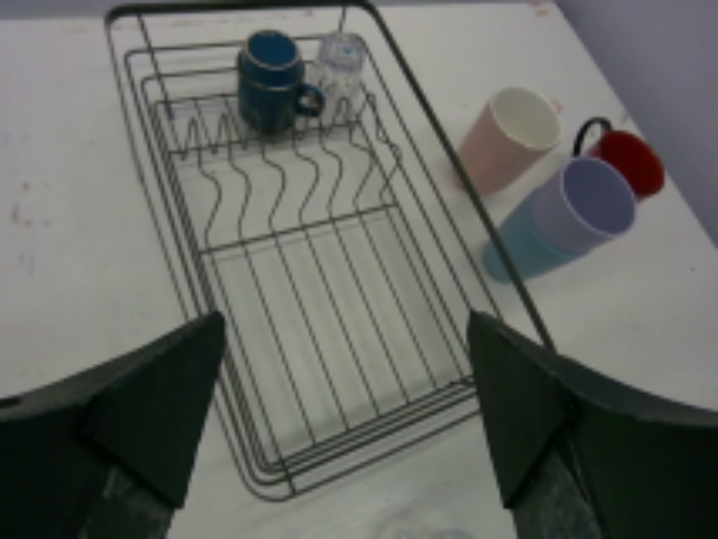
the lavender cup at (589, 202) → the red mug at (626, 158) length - 18 cm
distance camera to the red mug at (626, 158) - 54 cm
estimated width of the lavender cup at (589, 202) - 9 cm
